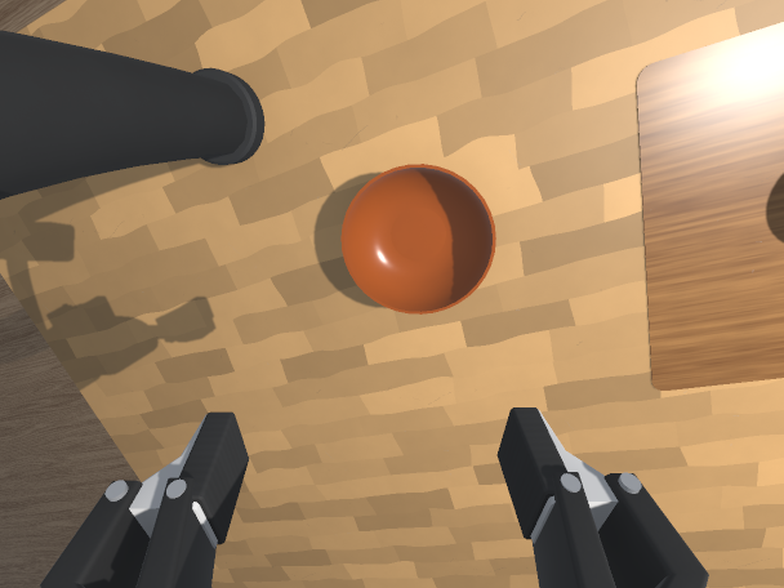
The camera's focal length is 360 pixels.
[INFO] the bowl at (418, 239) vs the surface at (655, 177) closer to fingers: The bowl
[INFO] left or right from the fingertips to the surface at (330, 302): Left
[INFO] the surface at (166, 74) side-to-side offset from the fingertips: 14.7 cm left
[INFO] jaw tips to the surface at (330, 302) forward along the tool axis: 28.9 cm
